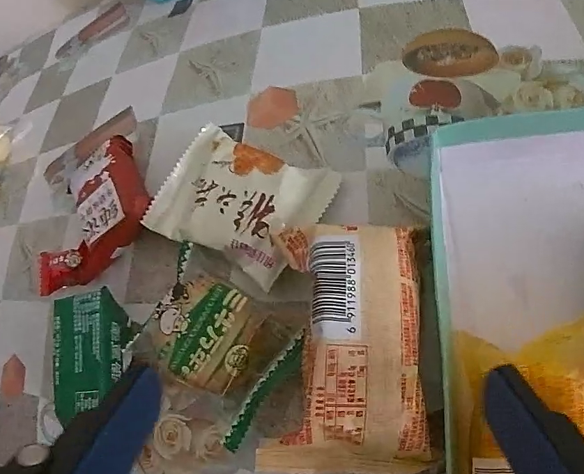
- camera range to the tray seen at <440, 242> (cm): 15
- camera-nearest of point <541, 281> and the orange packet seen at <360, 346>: orange packet seen at <360, 346>
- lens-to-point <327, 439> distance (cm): 13
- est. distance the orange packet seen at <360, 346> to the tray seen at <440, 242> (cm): 5
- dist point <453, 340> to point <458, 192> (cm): 7
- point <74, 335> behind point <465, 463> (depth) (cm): 8
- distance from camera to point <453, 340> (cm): 14
